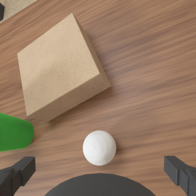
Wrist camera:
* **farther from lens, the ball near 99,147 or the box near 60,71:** the box
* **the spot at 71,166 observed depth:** 22.1cm
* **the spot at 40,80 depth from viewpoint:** 23.0cm
